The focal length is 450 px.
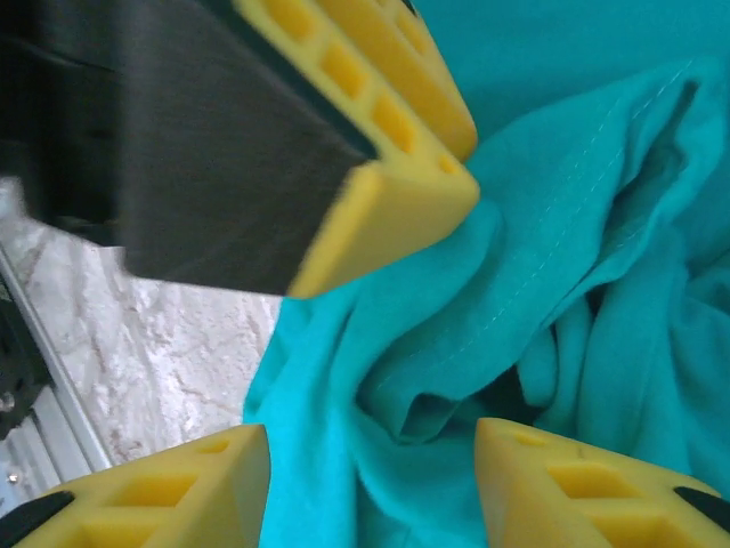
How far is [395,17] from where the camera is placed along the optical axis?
0.311ft

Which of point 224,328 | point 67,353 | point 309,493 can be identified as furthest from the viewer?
point 67,353

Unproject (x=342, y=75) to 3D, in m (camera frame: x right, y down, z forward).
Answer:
(-0.004, -0.032, 0.071)

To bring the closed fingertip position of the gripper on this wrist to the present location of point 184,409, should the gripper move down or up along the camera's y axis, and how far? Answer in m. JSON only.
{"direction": "down", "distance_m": 0.038}

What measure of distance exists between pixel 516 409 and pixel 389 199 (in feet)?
0.32

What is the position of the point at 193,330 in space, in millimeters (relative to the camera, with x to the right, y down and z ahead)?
(-95, 31, 243)

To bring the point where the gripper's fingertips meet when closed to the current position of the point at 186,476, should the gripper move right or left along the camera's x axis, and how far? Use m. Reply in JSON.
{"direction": "left", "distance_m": 0.030}

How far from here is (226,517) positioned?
69mm

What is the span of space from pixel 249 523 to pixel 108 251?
25.8 centimetres

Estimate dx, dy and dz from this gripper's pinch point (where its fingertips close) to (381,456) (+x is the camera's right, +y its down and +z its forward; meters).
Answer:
(0.003, 0.017, 0.036)

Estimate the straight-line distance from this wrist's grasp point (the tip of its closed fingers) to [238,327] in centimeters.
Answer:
15.0

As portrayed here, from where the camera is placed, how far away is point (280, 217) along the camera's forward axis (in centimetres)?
7.0

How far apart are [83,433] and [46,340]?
0.08 meters

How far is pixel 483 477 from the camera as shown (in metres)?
0.09

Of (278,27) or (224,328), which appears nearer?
(278,27)

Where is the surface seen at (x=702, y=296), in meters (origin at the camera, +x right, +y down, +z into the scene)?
(0.100, 0.006, 0.131)

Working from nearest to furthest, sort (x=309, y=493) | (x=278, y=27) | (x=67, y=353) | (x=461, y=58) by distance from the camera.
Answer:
(x=278, y=27) < (x=309, y=493) < (x=461, y=58) < (x=67, y=353)

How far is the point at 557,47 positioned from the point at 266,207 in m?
0.15

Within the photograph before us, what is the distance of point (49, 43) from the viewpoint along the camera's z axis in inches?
2.37

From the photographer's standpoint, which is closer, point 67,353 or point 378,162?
point 378,162

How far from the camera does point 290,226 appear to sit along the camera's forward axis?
71mm

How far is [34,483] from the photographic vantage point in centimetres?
29.7

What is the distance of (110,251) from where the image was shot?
0.28m

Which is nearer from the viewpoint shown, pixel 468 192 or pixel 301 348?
pixel 468 192

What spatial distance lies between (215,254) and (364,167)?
0.03m

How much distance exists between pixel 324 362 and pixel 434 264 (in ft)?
0.18

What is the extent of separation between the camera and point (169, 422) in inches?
9.62
